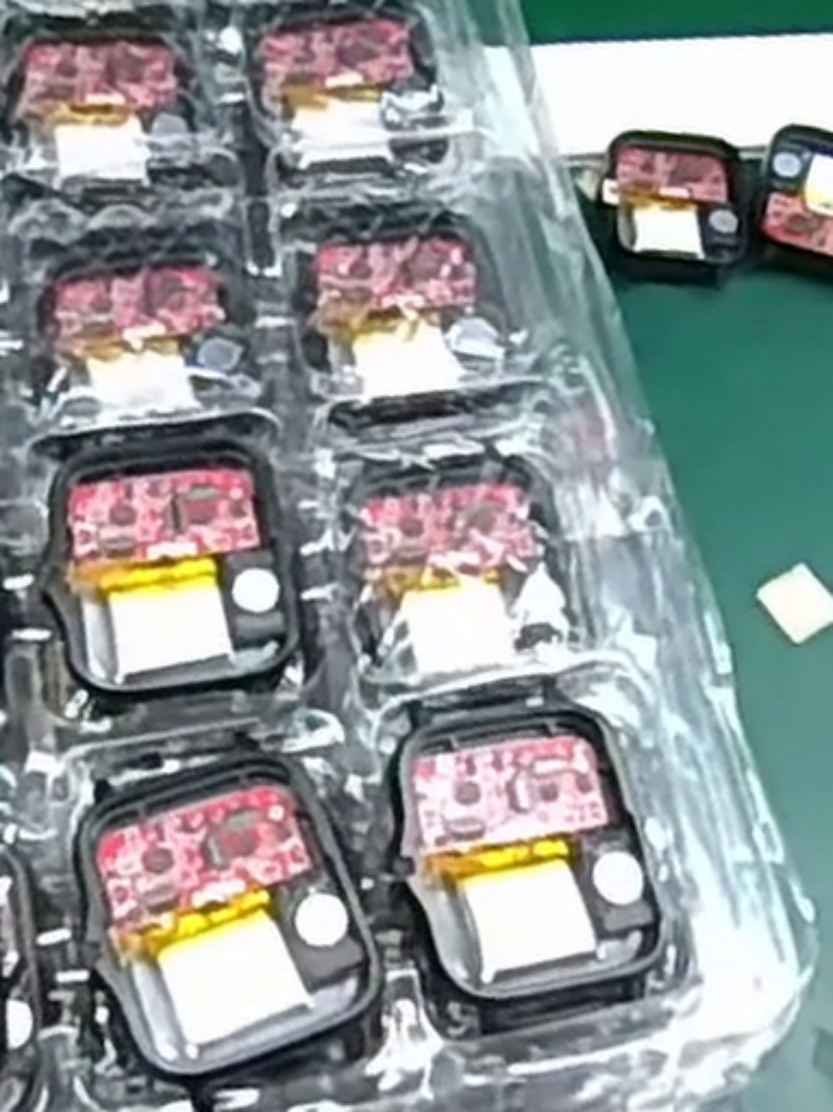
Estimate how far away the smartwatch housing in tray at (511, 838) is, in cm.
24.5
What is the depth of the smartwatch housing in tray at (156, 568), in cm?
26.2
